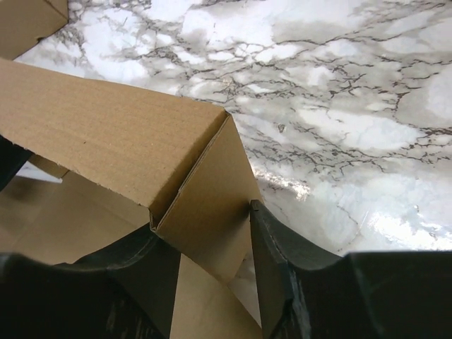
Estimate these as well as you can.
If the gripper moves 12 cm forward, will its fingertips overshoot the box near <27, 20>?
no
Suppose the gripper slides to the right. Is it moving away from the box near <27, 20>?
yes
